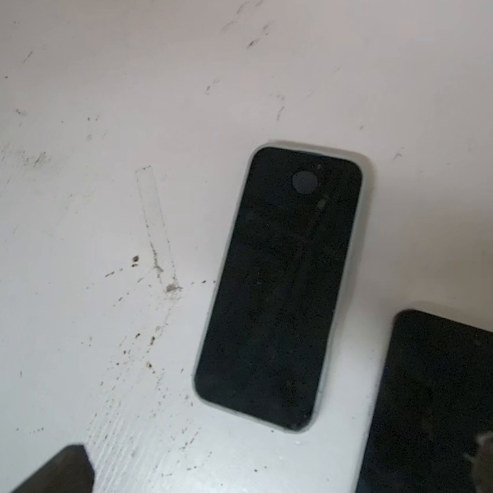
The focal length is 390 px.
Is the phone at 258,372's width bigger than 6 inches? Answer yes or no.
Answer:
no
How far back from the lens is the phone at 258,372 (inches)? Roughly is fine.
Answer:
9
